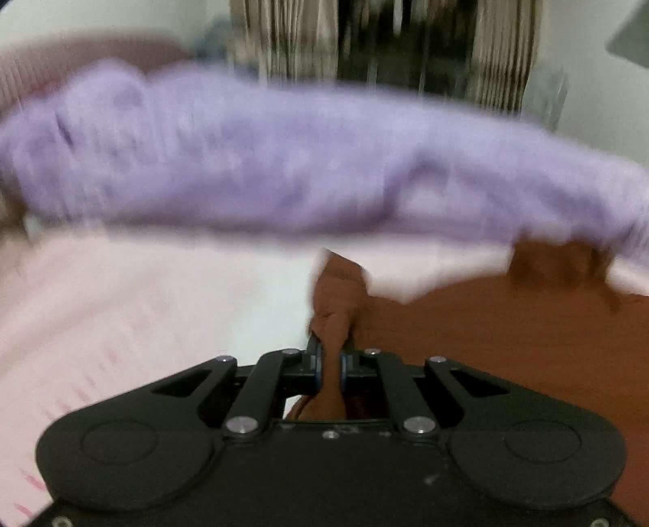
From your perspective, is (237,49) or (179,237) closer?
(179,237)

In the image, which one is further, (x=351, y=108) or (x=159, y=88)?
(x=159, y=88)

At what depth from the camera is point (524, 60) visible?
1.60 meters

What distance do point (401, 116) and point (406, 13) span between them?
2561 millimetres

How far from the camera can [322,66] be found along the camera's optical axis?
1769mm

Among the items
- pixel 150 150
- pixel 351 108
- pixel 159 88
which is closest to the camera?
pixel 150 150

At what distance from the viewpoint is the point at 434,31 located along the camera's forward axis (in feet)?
6.98

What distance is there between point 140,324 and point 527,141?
64.6 centimetres

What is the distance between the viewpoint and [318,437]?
57mm

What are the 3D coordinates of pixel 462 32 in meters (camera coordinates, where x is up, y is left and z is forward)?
(2.213, -1.238, 2.070)

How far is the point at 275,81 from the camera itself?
1.77 meters

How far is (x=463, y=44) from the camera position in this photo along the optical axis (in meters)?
2.16

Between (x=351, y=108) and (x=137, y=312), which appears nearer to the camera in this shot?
(x=137, y=312)

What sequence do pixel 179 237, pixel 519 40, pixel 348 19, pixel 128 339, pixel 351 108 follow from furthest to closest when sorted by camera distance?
pixel 348 19, pixel 519 40, pixel 351 108, pixel 179 237, pixel 128 339

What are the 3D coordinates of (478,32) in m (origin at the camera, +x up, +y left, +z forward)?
(1.695, -1.069, 1.545)

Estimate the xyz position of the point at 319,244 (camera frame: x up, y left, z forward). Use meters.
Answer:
(0.018, 0.013, 0.294)

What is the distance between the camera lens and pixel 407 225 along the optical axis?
0.31m

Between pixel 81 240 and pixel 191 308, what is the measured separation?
0.22 m

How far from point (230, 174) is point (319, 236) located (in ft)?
0.38

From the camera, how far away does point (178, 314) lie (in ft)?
0.71

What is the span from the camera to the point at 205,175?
0.29m

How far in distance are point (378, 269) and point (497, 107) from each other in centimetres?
231.3

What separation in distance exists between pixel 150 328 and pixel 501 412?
234 mm
